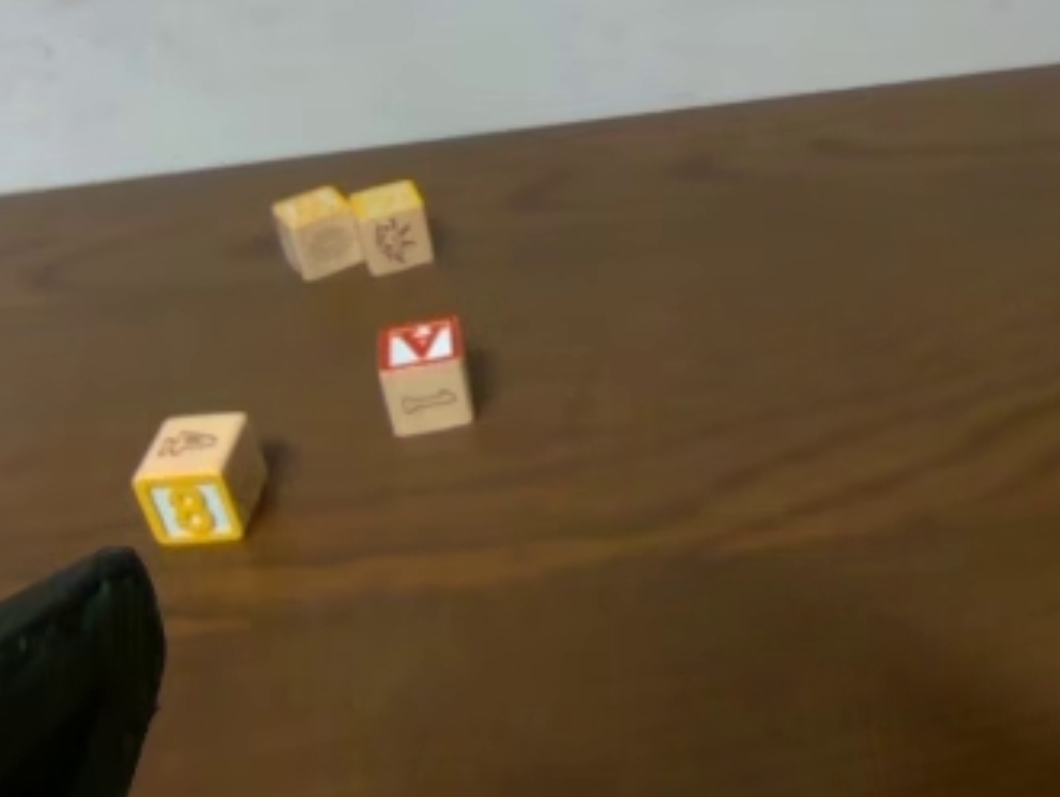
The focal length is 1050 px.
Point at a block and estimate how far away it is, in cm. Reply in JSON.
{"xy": [200, 477], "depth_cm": 33.2}
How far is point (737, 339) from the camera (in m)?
0.422
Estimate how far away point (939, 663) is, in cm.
28.5
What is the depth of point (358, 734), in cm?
28.0
